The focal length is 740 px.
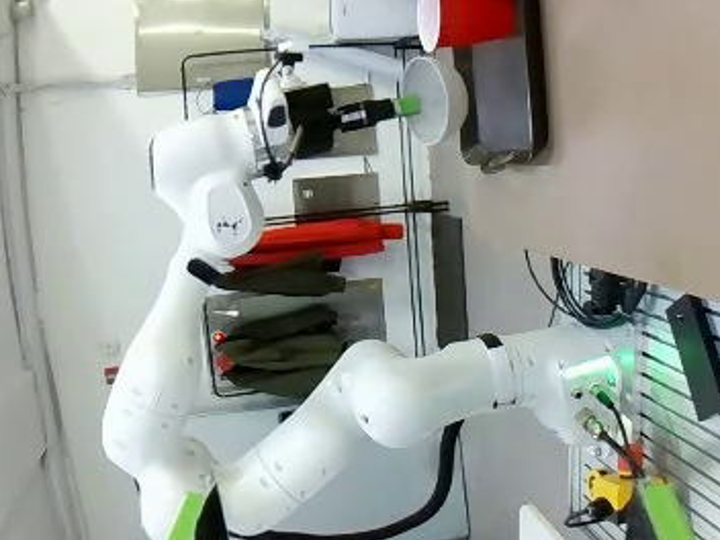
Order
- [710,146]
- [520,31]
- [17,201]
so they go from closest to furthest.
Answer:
[710,146] → [520,31] → [17,201]

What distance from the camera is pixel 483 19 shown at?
89.8 centimetres

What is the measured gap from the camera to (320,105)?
89.6 centimetres

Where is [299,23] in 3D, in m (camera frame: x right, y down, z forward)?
(-0.388, -1.536, 4.457)

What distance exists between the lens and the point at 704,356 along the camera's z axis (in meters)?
0.803

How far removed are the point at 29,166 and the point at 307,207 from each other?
1.729 metres

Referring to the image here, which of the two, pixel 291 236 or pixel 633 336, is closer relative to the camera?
pixel 633 336

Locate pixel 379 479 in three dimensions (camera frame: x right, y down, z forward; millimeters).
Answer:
(102, 1178, 4063)

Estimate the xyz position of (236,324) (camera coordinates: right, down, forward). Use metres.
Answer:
(-0.714, 0.309, 4.231)

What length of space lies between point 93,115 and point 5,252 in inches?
40.57

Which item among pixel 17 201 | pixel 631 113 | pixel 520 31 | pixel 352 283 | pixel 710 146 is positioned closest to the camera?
pixel 710 146

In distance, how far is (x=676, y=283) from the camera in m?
0.630

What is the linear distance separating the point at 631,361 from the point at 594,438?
129 millimetres

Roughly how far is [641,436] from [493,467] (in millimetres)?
2808

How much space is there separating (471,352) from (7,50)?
402.7cm

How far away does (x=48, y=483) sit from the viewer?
364.6cm

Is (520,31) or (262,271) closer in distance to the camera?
(520,31)

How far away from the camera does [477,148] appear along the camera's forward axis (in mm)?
1092

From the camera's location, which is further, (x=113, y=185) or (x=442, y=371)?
(x=113, y=185)

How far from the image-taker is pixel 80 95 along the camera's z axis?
4224 mm

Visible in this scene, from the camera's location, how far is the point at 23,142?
415.8 cm

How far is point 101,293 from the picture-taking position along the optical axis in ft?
13.838

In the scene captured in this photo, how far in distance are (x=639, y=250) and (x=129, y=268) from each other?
3.917m
